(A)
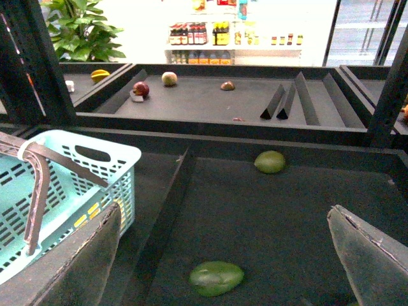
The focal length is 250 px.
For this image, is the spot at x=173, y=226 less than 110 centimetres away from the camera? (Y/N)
Y
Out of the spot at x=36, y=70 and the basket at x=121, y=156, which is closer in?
The basket at x=121, y=156
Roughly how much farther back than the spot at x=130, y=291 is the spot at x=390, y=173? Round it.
Around 31 centimetres
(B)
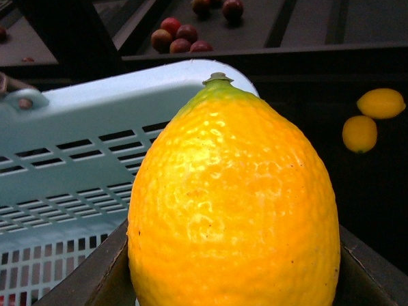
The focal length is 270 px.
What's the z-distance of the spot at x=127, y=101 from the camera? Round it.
Around 16 centimetres
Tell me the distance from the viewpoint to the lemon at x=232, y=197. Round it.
Around 6 centimetres
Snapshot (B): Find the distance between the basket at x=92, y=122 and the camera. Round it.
Around 17 centimetres
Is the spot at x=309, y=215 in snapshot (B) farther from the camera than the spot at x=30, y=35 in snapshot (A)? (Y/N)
N
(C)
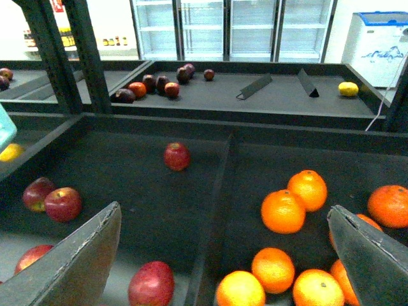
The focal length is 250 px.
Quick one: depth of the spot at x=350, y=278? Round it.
Around 9 centimetres
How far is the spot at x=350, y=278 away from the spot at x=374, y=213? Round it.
Around 59 centimetres
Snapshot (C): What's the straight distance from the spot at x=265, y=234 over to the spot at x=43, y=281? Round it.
Around 57 centimetres
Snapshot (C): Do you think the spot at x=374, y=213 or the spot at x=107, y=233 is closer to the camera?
The spot at x=107, y=233
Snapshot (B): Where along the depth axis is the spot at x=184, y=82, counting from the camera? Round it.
Around 16 centimetres
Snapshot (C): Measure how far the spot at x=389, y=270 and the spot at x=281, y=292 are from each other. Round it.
Around 43 centimetres
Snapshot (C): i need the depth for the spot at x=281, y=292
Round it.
Around 44 centimetres
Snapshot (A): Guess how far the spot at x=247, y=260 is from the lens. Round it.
Around 53 centimetres
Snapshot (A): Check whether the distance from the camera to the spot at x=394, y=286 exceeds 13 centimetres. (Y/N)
N
